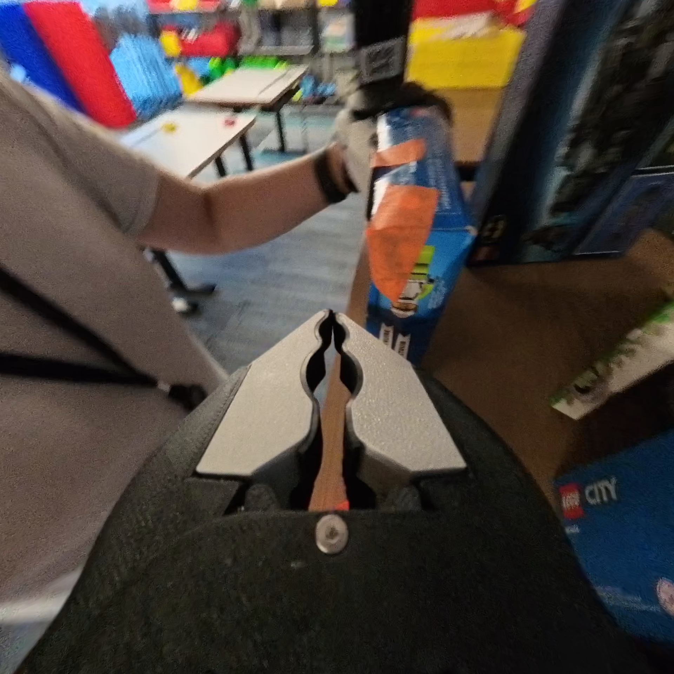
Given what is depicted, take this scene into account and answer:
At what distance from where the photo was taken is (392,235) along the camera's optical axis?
0.126 meters

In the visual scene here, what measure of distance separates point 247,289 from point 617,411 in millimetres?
2064

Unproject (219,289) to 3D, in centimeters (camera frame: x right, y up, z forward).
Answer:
(-85.7, 34.4, 205.8)

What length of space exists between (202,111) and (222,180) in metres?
5.763

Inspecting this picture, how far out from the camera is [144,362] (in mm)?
276

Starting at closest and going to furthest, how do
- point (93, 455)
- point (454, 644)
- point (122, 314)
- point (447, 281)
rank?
point (454, 644), point (447, 281), point (93, 455), point (122, 314)

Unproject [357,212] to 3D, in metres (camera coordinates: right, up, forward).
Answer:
(0.193, 1.169, 2.657)

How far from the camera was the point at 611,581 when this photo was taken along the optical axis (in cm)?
14.1

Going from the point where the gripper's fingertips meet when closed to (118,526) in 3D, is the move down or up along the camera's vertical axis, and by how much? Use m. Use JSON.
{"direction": "down", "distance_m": 0.050}

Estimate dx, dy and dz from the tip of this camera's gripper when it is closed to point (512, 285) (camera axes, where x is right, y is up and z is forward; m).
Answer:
(0.200, 0.045, 0.166)

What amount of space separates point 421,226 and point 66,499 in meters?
0.288

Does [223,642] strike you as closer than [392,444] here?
Yes

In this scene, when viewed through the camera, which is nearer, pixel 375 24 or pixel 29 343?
pixel 29 343

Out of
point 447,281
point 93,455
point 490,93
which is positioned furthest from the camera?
point 490,93

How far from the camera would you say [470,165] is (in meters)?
0.511

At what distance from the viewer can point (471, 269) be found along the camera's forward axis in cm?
33.9

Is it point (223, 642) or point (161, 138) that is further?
point (161, 138)

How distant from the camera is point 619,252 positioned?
0.329 metres

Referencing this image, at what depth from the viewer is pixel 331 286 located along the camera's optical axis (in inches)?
80.52

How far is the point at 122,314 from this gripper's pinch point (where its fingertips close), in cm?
22.2

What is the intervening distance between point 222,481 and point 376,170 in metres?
0.160

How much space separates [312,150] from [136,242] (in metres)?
3.997

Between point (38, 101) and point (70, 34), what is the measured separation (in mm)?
5830

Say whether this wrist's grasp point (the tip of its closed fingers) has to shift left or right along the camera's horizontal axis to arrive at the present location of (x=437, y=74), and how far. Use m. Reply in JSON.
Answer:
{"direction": "right", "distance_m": 0.289}

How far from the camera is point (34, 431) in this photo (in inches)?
7.32

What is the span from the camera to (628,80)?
20.6 centimetres

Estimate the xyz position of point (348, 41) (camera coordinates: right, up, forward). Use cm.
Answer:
(16.1, 429.5, 411.6)
